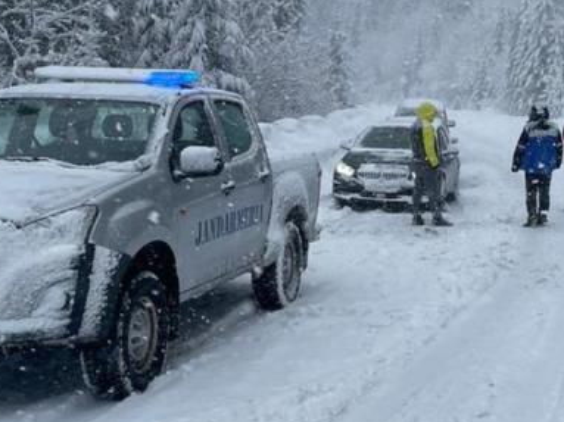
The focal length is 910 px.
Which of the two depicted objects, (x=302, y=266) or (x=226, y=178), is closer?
(x=226, y=178)

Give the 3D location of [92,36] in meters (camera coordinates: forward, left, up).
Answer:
(23.31, 4.81, 4.45)

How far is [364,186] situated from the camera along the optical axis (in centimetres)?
1476

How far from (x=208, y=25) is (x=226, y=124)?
23.2 metres

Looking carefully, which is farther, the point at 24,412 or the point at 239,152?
the point at 239,152

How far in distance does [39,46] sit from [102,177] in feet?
61.8

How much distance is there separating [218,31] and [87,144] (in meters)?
24.4

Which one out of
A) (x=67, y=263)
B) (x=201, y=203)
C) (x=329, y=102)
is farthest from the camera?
(x=329, y=102)

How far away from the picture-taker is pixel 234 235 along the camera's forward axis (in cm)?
735

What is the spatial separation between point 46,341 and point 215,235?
6.69 ft

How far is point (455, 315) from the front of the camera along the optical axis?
8096 mm

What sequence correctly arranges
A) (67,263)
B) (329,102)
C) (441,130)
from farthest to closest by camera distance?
(329,102) → (441,130) → (67,263)

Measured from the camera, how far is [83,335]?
525cm

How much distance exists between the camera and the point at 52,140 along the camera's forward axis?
655cm

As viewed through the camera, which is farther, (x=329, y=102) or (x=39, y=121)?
(x=329, y=102)

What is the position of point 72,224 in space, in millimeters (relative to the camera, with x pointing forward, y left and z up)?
(5272, 1189, -74)

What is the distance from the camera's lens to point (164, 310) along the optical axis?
6091 millimetres

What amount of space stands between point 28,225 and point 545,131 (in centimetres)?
1014

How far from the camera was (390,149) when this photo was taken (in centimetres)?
1538

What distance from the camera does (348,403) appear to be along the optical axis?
5.78 meters

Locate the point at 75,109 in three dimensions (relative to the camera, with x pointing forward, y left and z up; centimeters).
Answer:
(675, 151, 75)

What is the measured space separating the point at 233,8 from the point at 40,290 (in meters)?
27.5

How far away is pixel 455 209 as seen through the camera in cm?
1566
